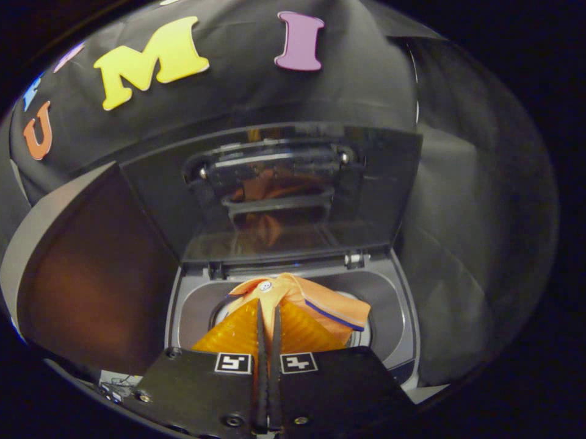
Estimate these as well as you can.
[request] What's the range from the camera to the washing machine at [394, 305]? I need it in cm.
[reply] Close to 25.0 centimeters.
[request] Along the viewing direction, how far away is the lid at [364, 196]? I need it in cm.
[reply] It's roughly 23.7 centimeters from the lens.
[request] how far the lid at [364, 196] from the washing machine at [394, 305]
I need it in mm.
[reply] It's about 192 millimeters.
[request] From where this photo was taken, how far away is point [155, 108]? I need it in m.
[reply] That's 0.368 meters.
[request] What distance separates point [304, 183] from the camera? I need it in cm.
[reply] I'd say 21.4 centimeters.
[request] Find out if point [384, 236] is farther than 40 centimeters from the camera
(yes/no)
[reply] no
